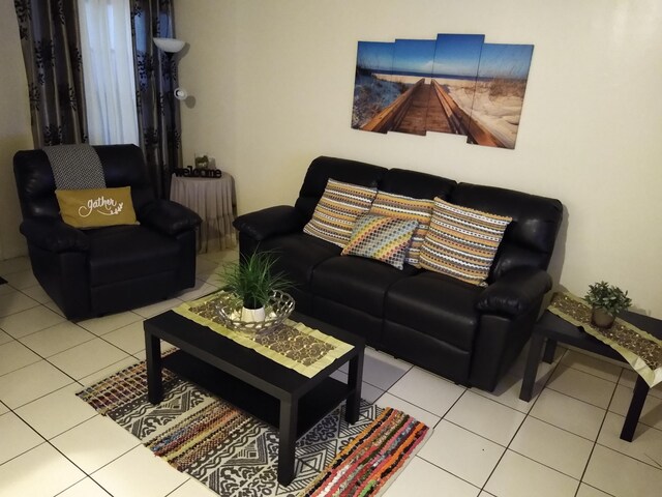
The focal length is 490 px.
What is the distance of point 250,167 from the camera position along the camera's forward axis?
4297 millimetres

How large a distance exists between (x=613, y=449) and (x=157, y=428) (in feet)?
6.75

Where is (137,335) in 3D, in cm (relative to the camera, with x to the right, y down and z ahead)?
(-114, 51, 291)

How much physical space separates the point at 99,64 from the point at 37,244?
174 centimetres

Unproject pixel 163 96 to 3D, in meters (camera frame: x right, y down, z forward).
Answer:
(-1.49, -1.35, 4.40)

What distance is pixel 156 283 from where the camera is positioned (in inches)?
126

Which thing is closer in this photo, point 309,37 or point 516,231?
point 516,231

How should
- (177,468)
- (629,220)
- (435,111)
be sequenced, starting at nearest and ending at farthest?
(177,468)
(629,220)
(435,111)

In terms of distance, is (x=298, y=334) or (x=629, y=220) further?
(x=629, y=220)

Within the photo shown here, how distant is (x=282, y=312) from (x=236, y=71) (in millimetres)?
2704

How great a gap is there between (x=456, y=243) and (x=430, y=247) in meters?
0.16

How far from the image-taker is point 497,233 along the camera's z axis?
2775 mm

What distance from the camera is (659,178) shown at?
264 centimetres

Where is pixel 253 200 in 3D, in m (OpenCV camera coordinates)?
(-0.68, -0.43, 4.37)

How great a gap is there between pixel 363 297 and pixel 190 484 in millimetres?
1276

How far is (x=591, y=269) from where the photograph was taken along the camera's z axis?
293 centimetres

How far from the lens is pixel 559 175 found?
9.59 feet

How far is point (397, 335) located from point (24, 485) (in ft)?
5.83

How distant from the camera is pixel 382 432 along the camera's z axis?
88.5 inches

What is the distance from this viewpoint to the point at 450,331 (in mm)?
2492

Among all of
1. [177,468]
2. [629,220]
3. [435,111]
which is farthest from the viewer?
[435,111]

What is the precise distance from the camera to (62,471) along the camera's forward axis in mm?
1916
